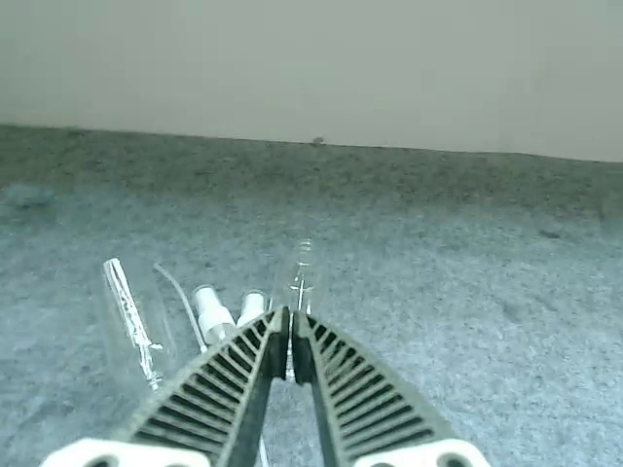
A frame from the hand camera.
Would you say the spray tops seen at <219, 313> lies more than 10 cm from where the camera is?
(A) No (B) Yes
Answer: (B) Yes
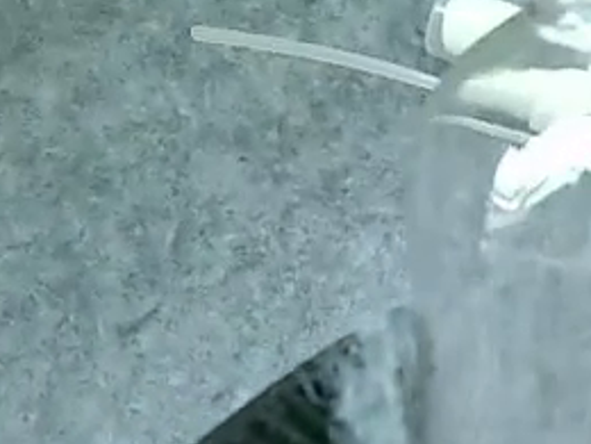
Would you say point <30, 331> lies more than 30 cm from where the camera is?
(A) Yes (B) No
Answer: (B) No
